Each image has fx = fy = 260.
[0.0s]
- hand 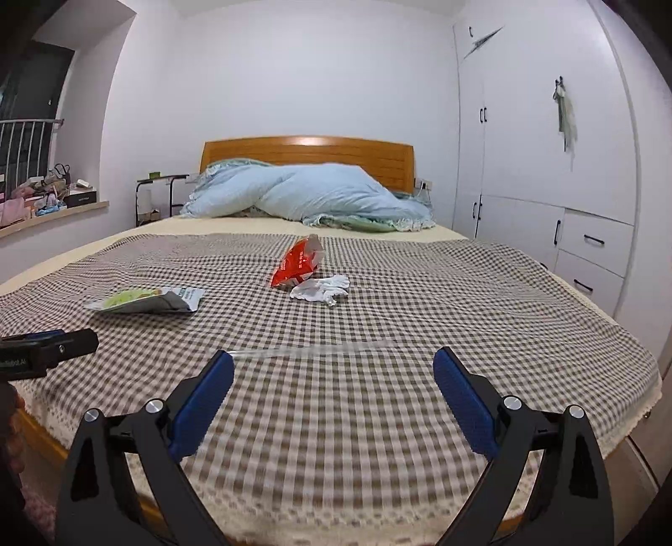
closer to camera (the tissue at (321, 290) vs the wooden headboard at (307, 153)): The tissue
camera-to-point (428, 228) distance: 4.1 ft
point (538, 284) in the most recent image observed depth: 1.6 ft
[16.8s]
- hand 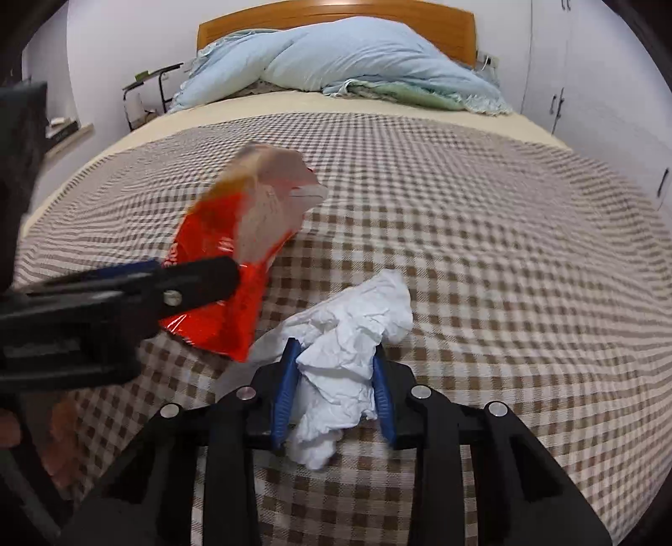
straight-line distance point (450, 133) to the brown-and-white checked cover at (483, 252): 1.0 ft
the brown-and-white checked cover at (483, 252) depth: 0.6 ft
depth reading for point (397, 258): 0.6 ft
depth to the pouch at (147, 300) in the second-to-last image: 0.9 ft
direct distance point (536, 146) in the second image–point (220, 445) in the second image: 2.0 ft
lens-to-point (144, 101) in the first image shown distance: 5.0 ft
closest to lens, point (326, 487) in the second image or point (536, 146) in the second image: Point (326, 487) in the second image
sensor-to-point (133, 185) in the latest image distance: 1.0 ft
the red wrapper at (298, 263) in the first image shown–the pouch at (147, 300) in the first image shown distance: 0.8 ft
